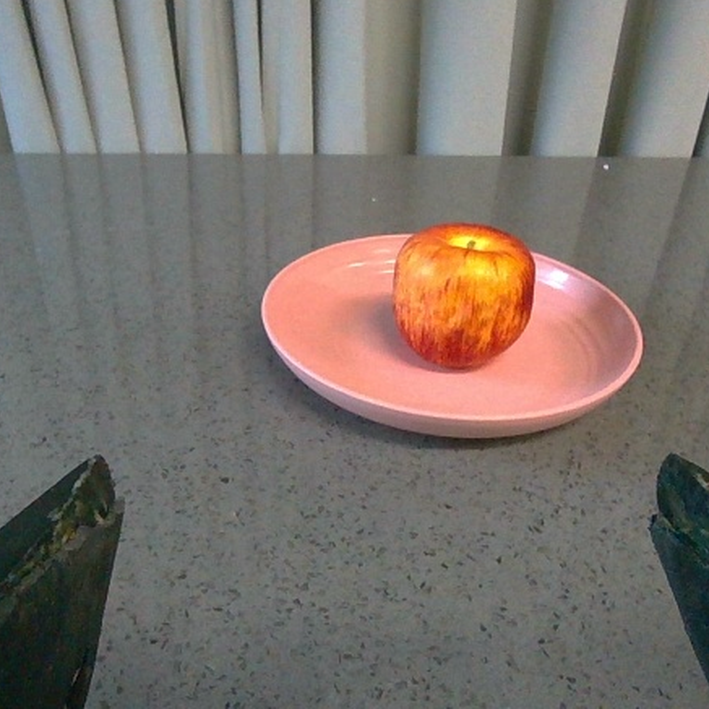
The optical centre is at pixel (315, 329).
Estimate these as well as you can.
Compute the position of the apple relative to the camera in centimetres. Axis convention: x right, y up, z forward.
(6.8, 2.4, 29.2)

